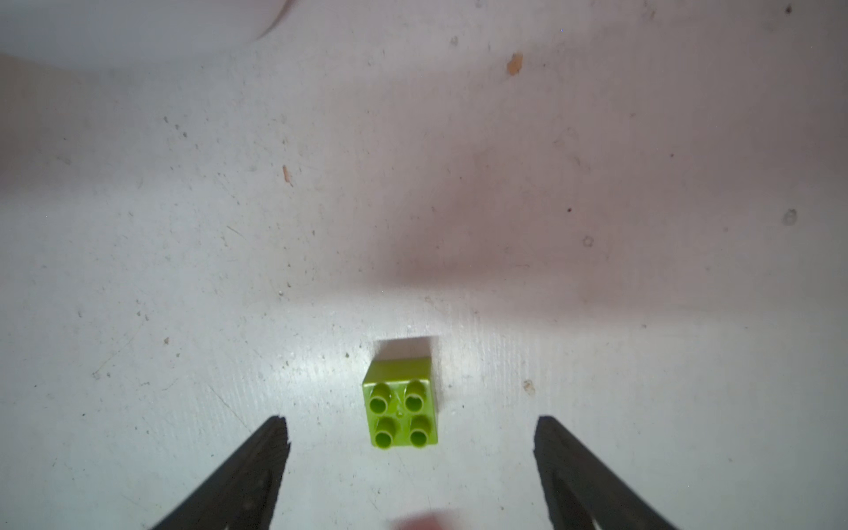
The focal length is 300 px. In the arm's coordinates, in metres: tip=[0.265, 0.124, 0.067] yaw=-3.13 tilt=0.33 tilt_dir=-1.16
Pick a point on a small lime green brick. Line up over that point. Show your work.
Small lime green brick: at (395, 385)
Where the gripper would land: (417, 362)
Offset right in the image: about -0.009 m
Offset up in the image: about -0.007 m
Image right, in the arm's axes = (cos(yaw), sin(yaw)) = (cos(-3.13), sin(-3.13)) = (-1.000, -0.012)
Image up, in the arm's axes = (-sin(yaw), cos(yaw)) = (0.012, -1.000)
Move = offset right * image right + offset up * image up = -0.009 * (-1.000, -0.012) + (-0.007) * (0.012, -1.000) = (0.009, 0.007) m
Target = tip + move = (0.265, 0.124) + (0.009, 0.007) = (0.274, 0.131) m
Distance to move = sqrt(0.009^2 + 0.007^2) = 0.011 m
Lined up to begin with (within 0.02 m)? 0.011 < 0.02, so yes
